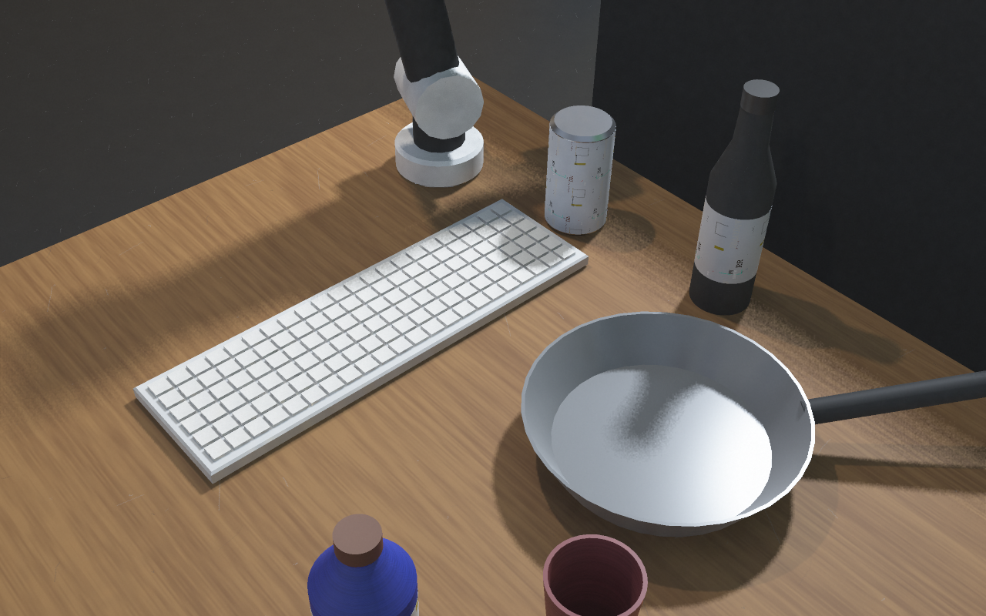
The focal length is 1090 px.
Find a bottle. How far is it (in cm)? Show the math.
Location: (737, 208)
Endpoints: (707, 189), (772, 204)
Size in the image = sqrt((772 - 707)^2 + (204 - 189)^2) = 67 px
Actual size ≈ 5.9 cm
Distance = focal length * actual size / size in the image = 1090 * 5.9 / 67 = 96.0 cm
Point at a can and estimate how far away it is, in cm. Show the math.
Location: (578, 169)
Endpoints: (576, 235), (583, 105)
Size in the image = sqrt((583 - 576)^2 + (235 - 105)^2) = 130 px
Actual size ≈ 13.3 cm
Distance = focal length * actual size / size in the image = 1090 * 13.3 / 130 = 111.5 cm
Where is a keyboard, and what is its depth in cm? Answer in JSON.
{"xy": [353, 337], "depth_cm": 99.3}
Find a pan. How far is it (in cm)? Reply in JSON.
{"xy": [686, 420], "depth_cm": 94.1}
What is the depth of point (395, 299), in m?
1.03
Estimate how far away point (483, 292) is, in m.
1.05
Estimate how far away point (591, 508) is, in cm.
85.3
